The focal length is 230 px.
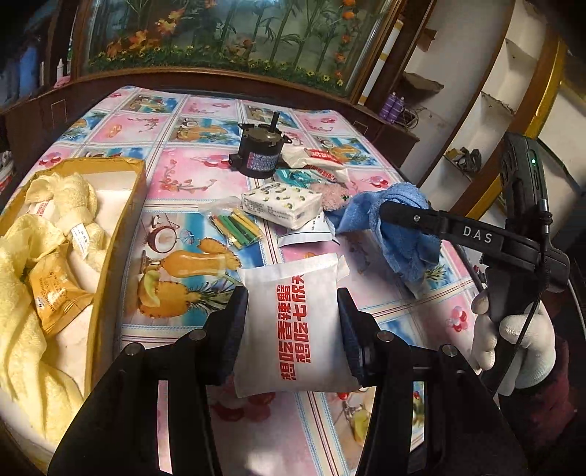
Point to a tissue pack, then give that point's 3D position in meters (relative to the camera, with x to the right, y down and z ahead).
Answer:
(282, 205), at (-0.007, -0.031, 0.204)

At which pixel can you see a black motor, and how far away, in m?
[260,154], 0.264 m

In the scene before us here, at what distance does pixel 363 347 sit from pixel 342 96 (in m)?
1.532

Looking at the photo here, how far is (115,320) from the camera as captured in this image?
0.121 meters

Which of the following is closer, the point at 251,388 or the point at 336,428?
the point at 251,388

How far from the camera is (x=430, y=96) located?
1.202 metres

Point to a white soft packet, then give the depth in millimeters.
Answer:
[293,330], 101 millimeters

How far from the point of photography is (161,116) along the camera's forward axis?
0.348 metres

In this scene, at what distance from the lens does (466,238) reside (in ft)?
0.349

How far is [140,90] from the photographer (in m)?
0.396

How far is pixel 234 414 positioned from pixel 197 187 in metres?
0.233

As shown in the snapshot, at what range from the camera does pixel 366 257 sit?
0.260 m

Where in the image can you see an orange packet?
[54,293]

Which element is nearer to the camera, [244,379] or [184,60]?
[244,379]

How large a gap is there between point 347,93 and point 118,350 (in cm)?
158.8

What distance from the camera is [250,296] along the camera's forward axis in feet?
0.369

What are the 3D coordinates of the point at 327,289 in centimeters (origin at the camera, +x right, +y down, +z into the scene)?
(1.9, 2.6, 11.2)

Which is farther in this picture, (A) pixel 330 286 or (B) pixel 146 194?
(B) pixel 146 194

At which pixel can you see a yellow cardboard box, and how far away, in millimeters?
(121, 227), 133 millimeters

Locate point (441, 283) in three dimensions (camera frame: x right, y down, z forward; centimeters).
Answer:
(22.2, 6.5, 27.2)

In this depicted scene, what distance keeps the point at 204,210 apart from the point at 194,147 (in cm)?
14.5

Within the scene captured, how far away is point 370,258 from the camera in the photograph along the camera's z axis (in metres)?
0.262
